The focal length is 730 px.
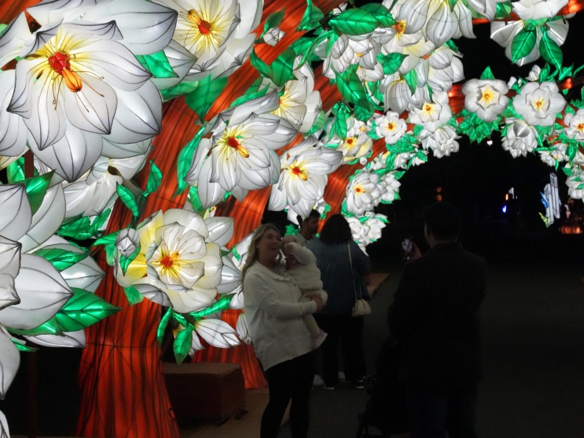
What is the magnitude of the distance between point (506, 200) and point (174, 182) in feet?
144

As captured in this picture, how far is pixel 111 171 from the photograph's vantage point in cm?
190

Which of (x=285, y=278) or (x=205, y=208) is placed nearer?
(x=205, y=208)

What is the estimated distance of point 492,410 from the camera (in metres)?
5.97

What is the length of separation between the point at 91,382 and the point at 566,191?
30.1 meters

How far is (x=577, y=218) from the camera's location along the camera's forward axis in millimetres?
37339

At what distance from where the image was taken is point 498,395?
21.2ft

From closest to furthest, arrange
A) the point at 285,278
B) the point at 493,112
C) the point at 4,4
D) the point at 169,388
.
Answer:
the point at 4,4
the point at 285,278
the point at 169,388
the point at 493,112

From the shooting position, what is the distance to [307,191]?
2547mm

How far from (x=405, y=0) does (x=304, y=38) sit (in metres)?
0.55

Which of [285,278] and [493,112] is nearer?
[285,278]

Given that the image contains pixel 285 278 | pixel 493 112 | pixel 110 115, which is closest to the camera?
pixel 110 115

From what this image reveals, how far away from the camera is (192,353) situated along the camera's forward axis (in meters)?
3.30

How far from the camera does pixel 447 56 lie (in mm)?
3344

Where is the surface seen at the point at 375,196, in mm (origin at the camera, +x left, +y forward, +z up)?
(-977, 8578, 267)

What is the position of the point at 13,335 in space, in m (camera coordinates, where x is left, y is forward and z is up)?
(0.58, 1.52, -0.24)

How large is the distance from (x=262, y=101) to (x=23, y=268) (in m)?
0.86

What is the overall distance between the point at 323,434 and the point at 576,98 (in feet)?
21.0

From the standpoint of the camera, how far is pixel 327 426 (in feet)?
18.3

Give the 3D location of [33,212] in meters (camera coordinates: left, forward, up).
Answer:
(0.41, 1.16, 0.01)

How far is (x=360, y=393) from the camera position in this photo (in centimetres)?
662

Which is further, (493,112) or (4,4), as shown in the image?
(493,112)

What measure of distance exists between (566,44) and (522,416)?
20.3 ft
